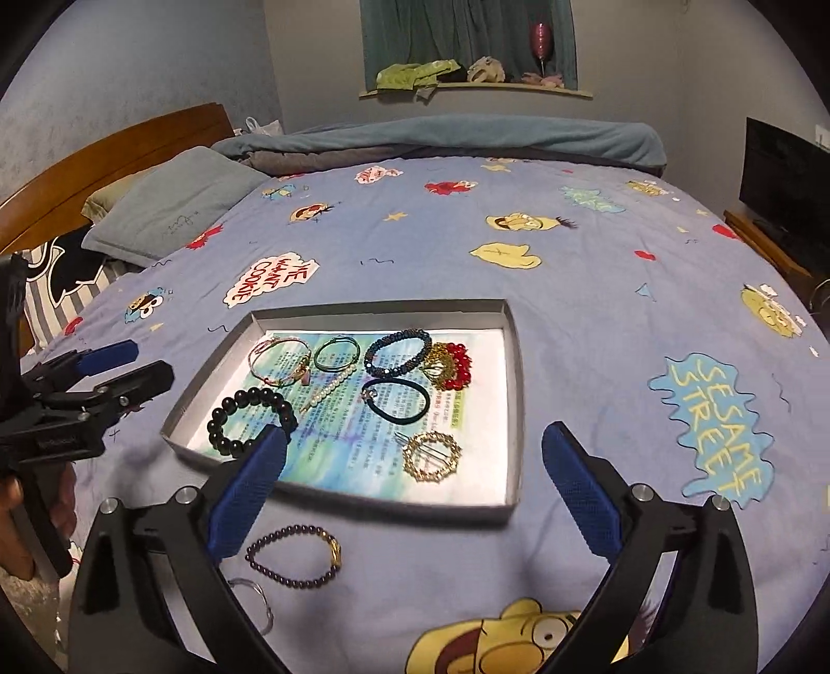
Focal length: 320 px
Q1. How wide is the gold round brooch, so I know how far to open the claw in centimetres? A rough figure will do. Number only.
A1. 4

Q2. How far away does the grey pillow sit from the point where this was shot in centimetres? A rough figure will do. Number only.
A2. 73

Q3. What is the true 3D distance from the grey pillow seen at (171, 208) to the gold round brooch seen at (432, 457) in centimetres? A rough figure will do. Number only.
A3. 105

